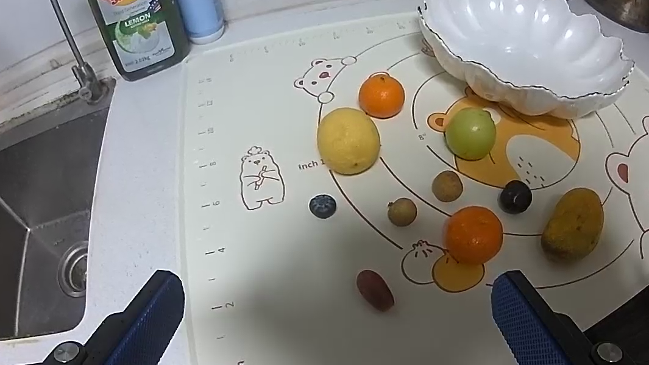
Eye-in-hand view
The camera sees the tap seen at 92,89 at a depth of 45.7 cm.
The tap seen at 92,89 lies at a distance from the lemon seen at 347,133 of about 40.6 cm.
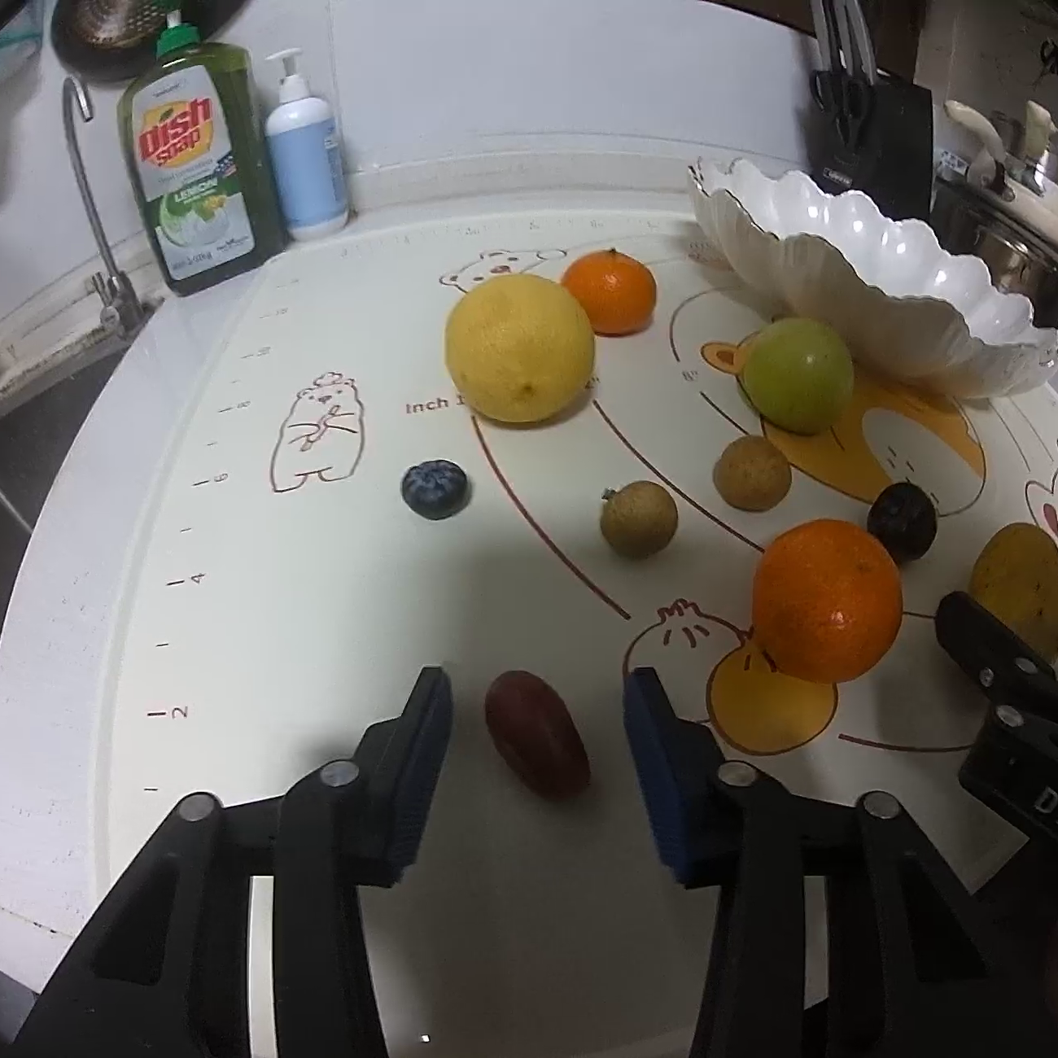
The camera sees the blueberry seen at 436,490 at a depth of 15.3 cm.
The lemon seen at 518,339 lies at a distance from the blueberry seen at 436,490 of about 5.4 cm.
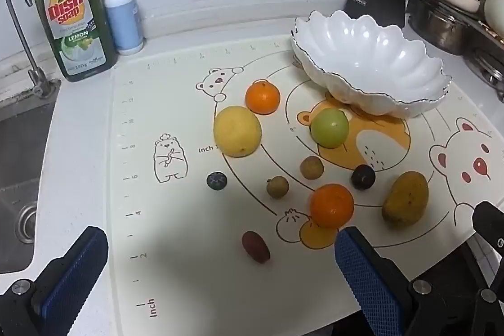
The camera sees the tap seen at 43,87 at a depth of 44.8 cm.
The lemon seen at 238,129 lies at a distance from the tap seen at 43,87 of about 40.8 cm.
